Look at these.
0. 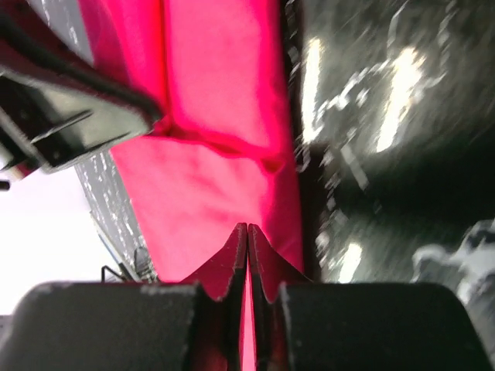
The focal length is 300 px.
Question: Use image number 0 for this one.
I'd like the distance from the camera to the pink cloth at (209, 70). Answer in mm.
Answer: 144 mm

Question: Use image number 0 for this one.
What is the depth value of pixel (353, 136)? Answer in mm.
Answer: 108 mm

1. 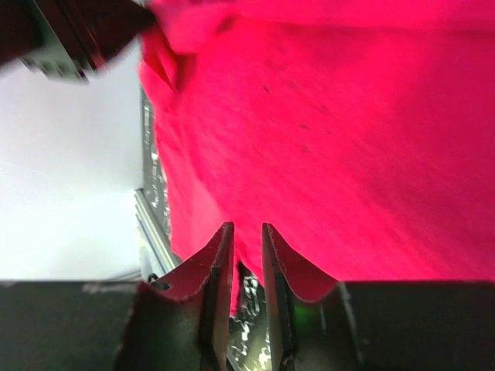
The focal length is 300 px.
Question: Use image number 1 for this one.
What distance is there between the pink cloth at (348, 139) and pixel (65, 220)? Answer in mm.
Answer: 606 mm

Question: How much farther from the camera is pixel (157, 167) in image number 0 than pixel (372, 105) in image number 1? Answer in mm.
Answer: 82 mm

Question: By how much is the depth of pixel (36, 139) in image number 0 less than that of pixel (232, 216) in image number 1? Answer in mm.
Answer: 96 mm

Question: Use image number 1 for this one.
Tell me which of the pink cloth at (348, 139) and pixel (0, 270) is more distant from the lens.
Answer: pixel (0, 270)

